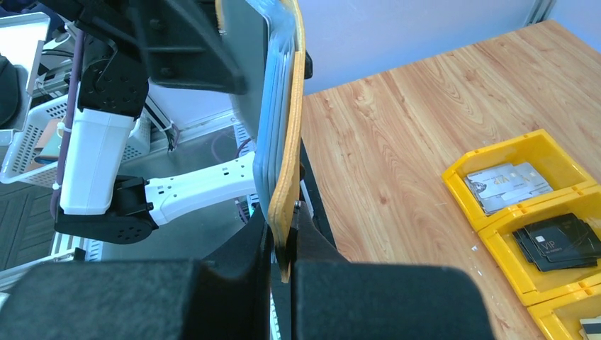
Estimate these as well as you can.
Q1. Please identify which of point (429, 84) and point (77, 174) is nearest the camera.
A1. point (77, 174)

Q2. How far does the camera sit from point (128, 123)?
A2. 33.4 centimetres

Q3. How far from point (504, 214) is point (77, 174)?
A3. 59.6 centimetres

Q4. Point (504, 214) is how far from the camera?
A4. 46.9 centimetres

